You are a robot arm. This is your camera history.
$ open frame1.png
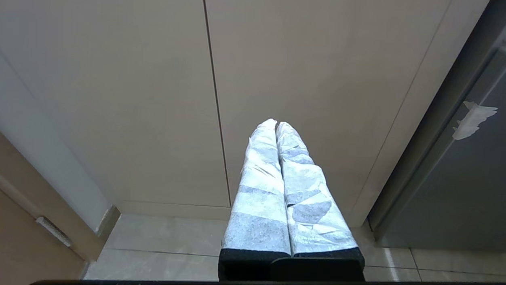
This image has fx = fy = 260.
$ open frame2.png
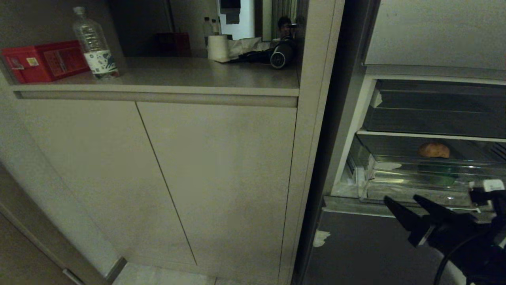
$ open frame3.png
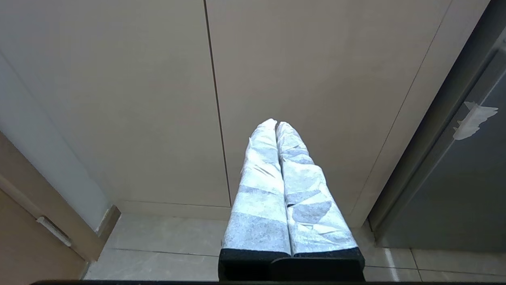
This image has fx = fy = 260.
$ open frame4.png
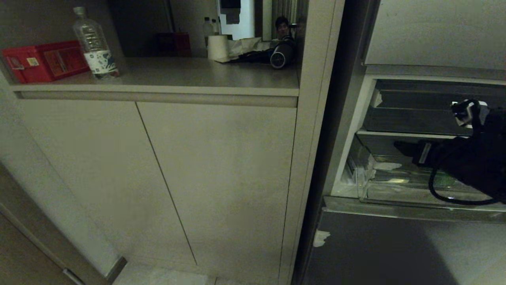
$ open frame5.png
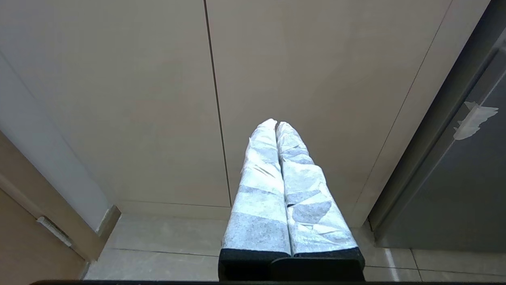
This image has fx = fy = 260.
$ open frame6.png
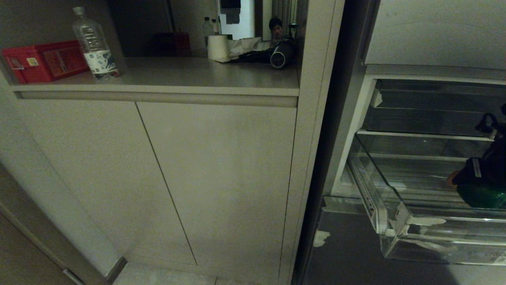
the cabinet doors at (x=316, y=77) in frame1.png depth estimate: 23.4 in
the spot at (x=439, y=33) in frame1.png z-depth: 20.2 in
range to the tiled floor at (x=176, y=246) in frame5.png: 39.8 in
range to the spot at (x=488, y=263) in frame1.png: 37.8 in
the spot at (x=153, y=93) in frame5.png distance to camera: 25.5 in
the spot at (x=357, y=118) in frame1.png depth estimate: 26.5 in
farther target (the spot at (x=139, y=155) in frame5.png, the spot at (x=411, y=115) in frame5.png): the spot at (x=139, y=155) in frame5.png
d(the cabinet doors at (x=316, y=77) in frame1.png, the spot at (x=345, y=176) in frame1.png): 15.1 in
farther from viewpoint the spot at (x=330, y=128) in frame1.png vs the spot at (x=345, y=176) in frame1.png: the spot at (x=345, y=176) in frame1.png
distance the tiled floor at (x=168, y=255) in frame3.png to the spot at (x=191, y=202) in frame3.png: 8.4 in
